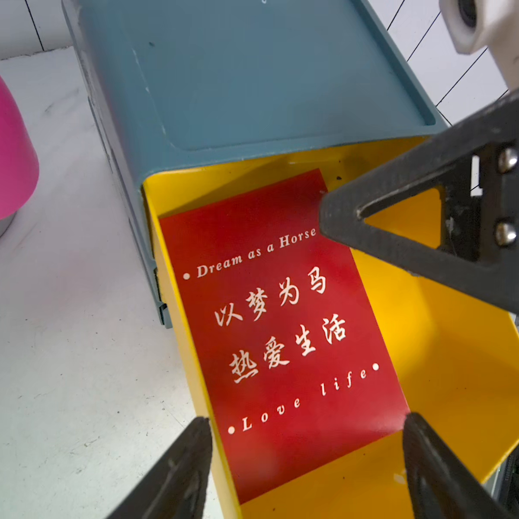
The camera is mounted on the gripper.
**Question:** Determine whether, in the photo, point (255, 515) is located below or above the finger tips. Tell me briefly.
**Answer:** Point (255, 515) appears below the finger tips in the photo.

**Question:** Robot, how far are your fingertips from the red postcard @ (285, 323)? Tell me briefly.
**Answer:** From the end effector fingertips to the red postcard @ (285, 323) it is 61 millimetres.

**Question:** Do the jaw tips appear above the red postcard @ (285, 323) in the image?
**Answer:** No.

